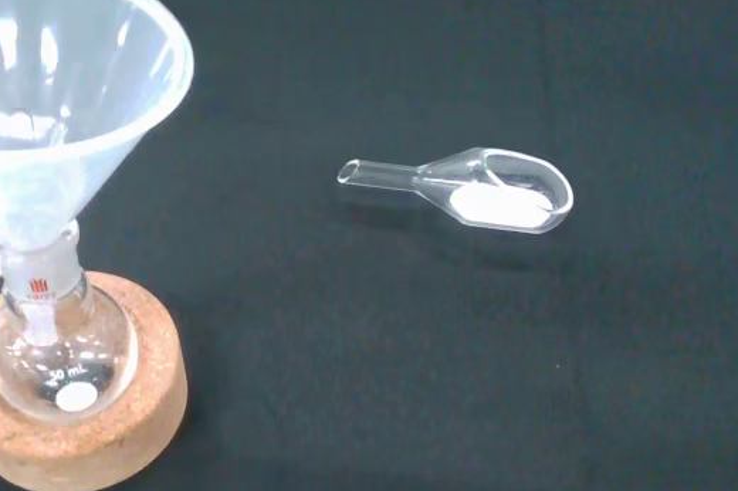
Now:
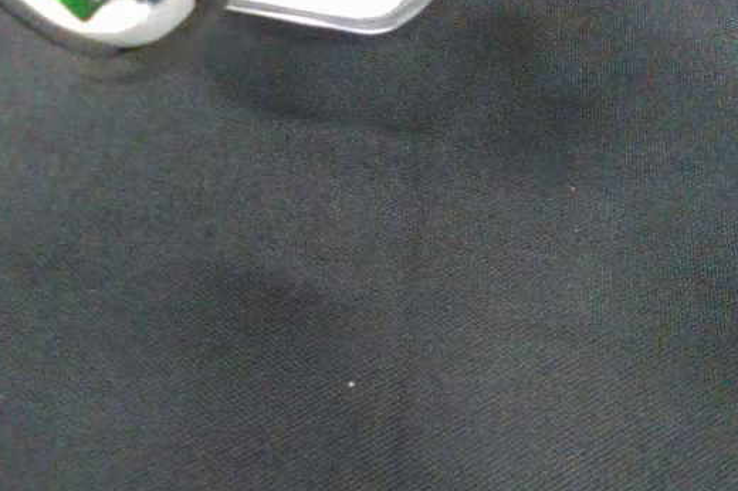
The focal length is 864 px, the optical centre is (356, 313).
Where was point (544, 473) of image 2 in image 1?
[646, 387]
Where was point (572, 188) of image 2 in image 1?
[641, 282]
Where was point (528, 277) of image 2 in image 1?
[628, 317]
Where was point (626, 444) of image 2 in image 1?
[676, 376]
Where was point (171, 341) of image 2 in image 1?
[494, 345]
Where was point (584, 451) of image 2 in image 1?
[660, 379]
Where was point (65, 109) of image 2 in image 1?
[430, 262]
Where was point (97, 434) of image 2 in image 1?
[476, 378]
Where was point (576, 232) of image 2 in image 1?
[645, 299]
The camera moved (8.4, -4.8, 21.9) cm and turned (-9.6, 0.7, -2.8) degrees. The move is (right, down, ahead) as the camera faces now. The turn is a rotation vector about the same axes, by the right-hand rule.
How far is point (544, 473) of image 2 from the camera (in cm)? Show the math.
In image 1: (646, 387)
Lens distortion: small
With the camera's turn undone = (646, 387) rotated by (9.6, -0.7, 2.8) degrees = (633, 256)
Parallax in y = 256 - 473 = -217 px
Pixels from centre = 256 - 313 = -57 px
Depth = (focal length * move down - pixels from centre * move ahead) / parallax = (864 * (-4.8) - (-57) * 21.9) / (-217) = (-4147.2 - (-1248.3)) / (-217) = -2898.9 / (-217) = 13.4 cm
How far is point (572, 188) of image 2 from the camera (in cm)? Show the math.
In image 1: (641, 282)
Lens distortion: small
With the camera's turn undone = (641, 282) rotated by (9.6, -0.7, 2.8) degrees = (639, 149)
Parallax in x = 639 - 572 = 67 px
Pixels from centre = 639 - 356 = 283 px
Depth = (focal length * move right - pixels from centre * move ahead) / parallax = (864 * 8.4 - 283 * 21.9) / 67 = (7257.6 - 6197.7) / 67 = 1059.9 / 67 = 15.8 cm
